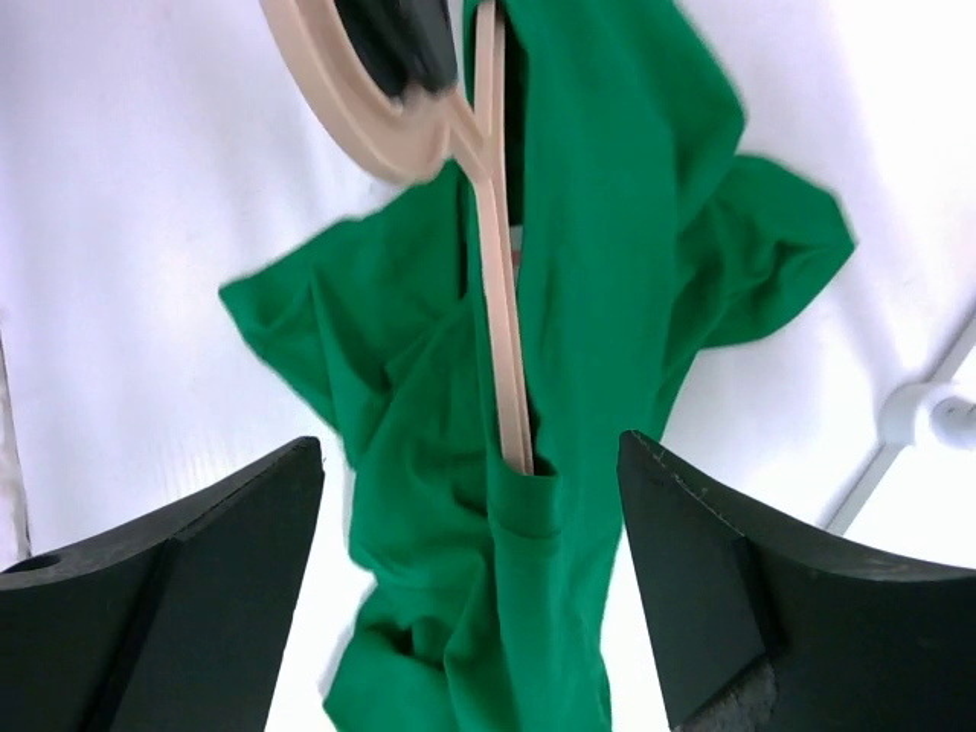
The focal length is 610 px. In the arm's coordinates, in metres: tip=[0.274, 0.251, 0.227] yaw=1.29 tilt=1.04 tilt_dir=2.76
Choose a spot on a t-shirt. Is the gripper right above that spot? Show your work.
T-shirt: pixel (696, 244)
Going straight down, the gripper lands at: (432, 459)
Error right in the picture ~ 0.158 m
Error up in the picture ~ 0.126 m
Picture right, in the arm's axes = (cos(yaw), sin(yaw)) = (cos(1.29), sin(1.29)) = (0.277, 0.961)
Picture up, in the arm's axes = (-sin(yaw), cos(yaw)) = (-0.961, 0.277)
Move = error right * picture right + error up * picture up = 0.158 * (0.277, 0.961) + 0.126 * (-0.961, 0.277) = (-0.077, 0.187) m
Target = tip + move = (0.274, 0.251) + (-0.077, 0.187) = (0.197, 0.438) m
Length of the move = sqrt((-0.077)**2 + 0.187**2) = 0.202 m
Lined up (within 0.02 m)? 0.202 >= 0.02, so no
